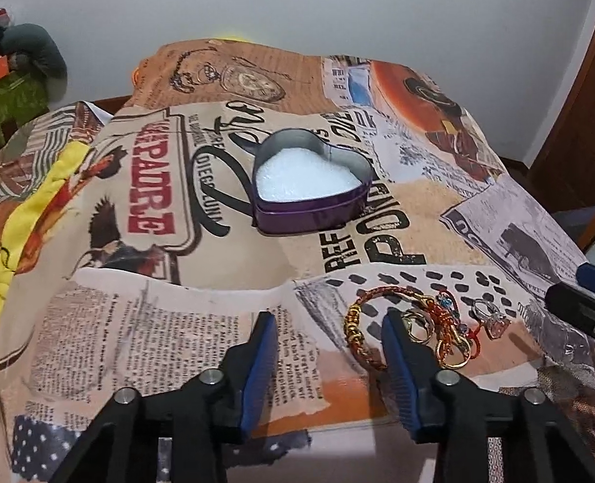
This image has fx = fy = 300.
How far is the surface at (438, 339) from where the picture was taken? In cm, please. Leave out the unit.

14.6

what's the real distance the surface at (500, 101) to the surface at (352, 142)
In cm, please. Leave out the unit.

173.6

Which has the larger distance to the camera, the surface at (461, 41) or the surface at (240, 372)?

surface at (461, 41)

Give the depth of the surface at (353, 114) relative to the camera. In cm, please. Leave out the unit.

40.5

what depth is the surface at (500, 101) at
In cm, please. Leave out the unit.

138.4

Distance from camera to the surface at (216, 59): does it exceed 100 centimetres?

no

Taking depth into account, what's the distance between the surface at (216, 59) and the surface at (461, 41)? In cm, please. Leave out the unit.

135.5

Checking: how far is the surface at (352, 142) from my camera right now? In cm, please. Leave out the unit.

33.3

